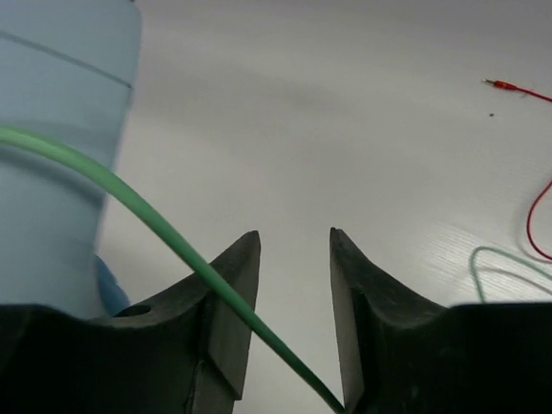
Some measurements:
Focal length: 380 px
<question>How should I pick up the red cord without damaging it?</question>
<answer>Hold it gently by the firm plug end rather than tugging on the thin wire.</answer>
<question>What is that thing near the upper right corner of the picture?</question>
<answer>It's the end of a thin red cable, with what looks like a metal-tipped plug.</answer>
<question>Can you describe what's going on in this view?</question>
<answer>Two dark gripper fingers reach over a plain pale surface, with a green cord curving across the front of them. A light blue object fills the upper left, while a red cable and another stretch of green cord lie on the right.</answer>
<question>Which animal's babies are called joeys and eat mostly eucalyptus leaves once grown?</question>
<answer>The koala</answer>
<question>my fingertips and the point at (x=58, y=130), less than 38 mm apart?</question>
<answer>Nope.</answer>
